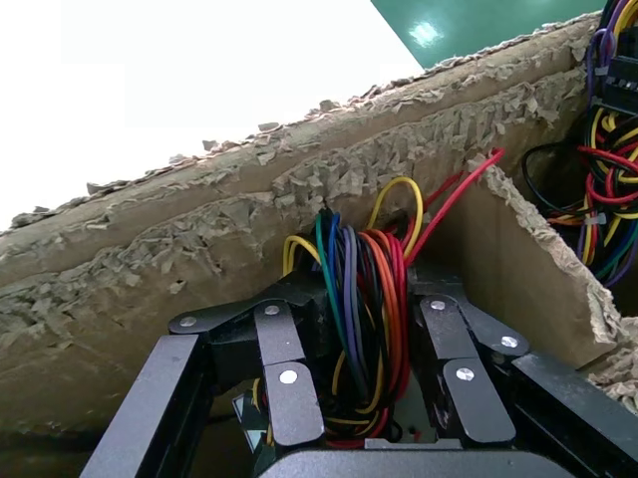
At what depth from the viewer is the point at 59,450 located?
0.189 metres

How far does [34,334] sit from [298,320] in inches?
3.01

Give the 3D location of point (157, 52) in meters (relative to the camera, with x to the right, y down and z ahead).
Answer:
(-0.206, -0.240, 0.580)

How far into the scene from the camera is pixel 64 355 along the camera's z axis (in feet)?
0.478

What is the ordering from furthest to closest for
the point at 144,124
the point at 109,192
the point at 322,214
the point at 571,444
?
the point at 144,124 > the point at 322,214 > the point at 109,192 > the point at 571,444

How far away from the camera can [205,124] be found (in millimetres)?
509

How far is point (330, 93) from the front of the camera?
0.518 metres

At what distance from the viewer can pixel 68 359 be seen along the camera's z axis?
0.149 metres

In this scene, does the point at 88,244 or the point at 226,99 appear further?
the point at 226,99

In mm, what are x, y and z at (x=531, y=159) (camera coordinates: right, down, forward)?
(89, -33, 175)

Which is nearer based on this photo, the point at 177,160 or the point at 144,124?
the point at 177,160

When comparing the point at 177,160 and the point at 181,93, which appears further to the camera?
the point at 181,93

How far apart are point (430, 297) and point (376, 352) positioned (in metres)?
0.027

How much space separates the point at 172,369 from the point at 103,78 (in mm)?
574

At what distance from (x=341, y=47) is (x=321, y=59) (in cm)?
3.3

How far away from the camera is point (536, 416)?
0.278ft

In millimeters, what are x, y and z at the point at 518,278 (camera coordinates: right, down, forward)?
(69, 14, 144)

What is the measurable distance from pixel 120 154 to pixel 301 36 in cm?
27.1

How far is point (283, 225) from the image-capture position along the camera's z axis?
14.5cm

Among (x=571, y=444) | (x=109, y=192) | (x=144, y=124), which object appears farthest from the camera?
(x=144, y=124)

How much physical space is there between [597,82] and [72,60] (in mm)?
626

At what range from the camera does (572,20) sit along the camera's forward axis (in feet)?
0.499

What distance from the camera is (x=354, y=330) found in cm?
12.5
